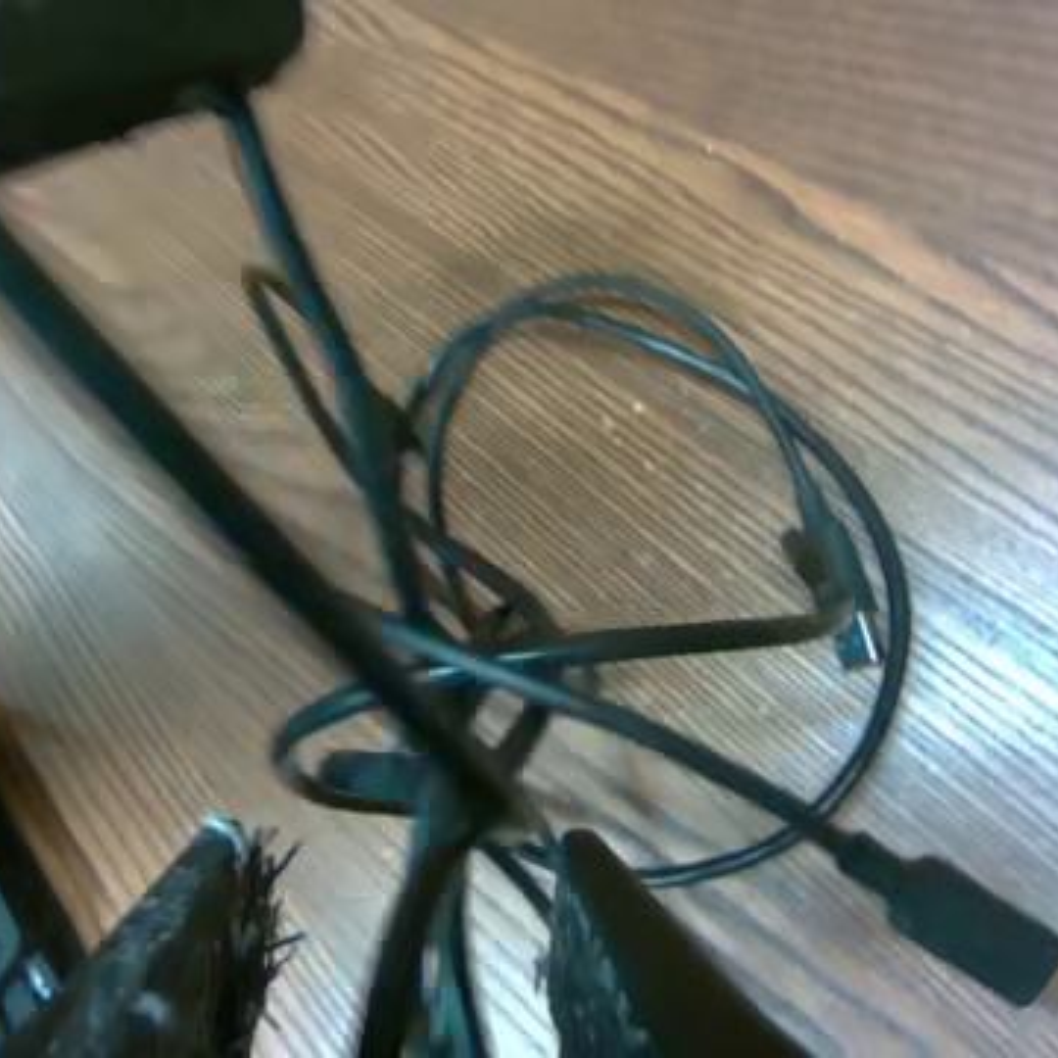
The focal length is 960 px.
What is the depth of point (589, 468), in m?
0.302
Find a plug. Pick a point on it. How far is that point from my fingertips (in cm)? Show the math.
Where the fingertips would meet: at (418, 874), depth ≈ 9.5 cm
Plug: at (947, 912), depth ≈ 22.3 cm
Forward = object depth - fingertip depth = 22.3 - 9.5 = 12.8 cm
Right of the fingertips ≈ 12.4 cm
Down from the fingertips ≈ 5.7 cm
Total distance = √(forward² + right² + down²) = √(12.8² + 12.4² + 5.7²) = 18.7 cm
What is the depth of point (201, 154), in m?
0.438
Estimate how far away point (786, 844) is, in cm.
24.9
